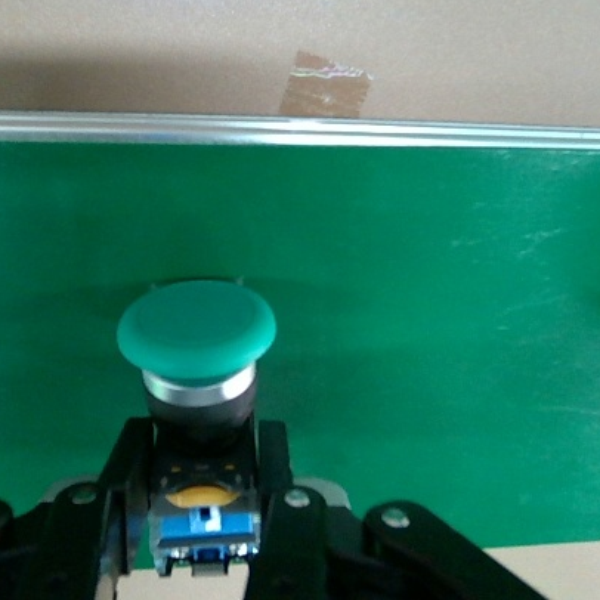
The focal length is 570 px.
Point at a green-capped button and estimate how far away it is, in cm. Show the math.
Location: (191, 333)
Endpoints: (118, 344), (274, 318)
Span in the image = √((274 − 118)² + (344 − 318)²) = 158 px
Actual span ≈ 3.7 cm
Depth = focal length × actual span / span in the image = 570 × 3.7 / 158 = 13.3 cm
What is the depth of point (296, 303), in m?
0.160
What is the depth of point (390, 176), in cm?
14.8
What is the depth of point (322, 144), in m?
0.143
